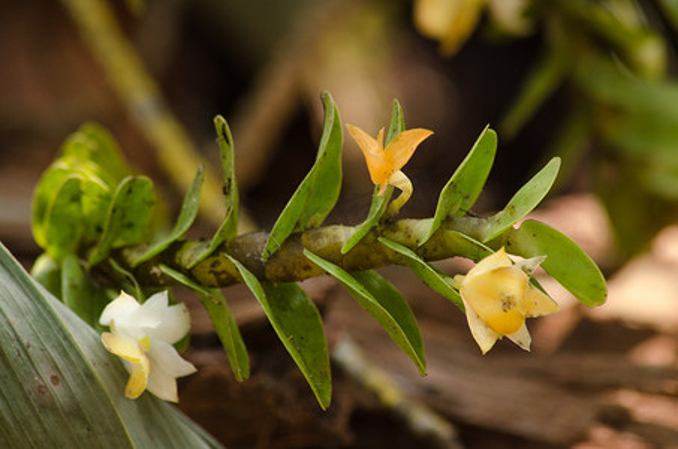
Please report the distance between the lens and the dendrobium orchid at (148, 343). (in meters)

0.214 metres.

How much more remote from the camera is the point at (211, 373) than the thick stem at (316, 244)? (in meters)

0.068 metres.

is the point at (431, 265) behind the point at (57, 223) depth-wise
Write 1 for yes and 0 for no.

0

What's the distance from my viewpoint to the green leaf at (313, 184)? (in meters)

0.216 metres.

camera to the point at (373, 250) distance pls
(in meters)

0.209 metres.

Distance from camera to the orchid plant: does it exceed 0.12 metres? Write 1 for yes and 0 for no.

1

